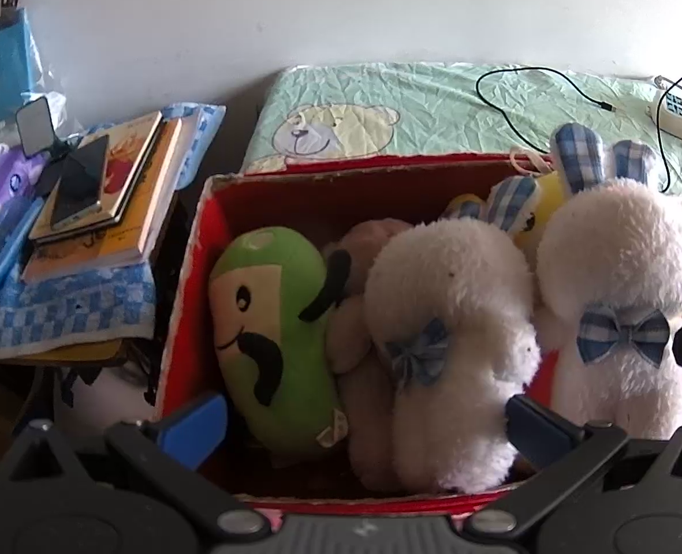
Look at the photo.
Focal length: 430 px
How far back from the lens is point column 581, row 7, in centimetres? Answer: about 49.1 centimetres
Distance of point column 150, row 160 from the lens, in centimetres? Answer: about 50.1 centimetres
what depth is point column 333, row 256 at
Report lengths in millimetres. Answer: about 215 millimetres
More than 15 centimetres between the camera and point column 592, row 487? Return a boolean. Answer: false
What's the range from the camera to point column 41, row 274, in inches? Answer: about 16.6 inches
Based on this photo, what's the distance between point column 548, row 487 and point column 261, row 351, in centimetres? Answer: about 14.8 centimetres
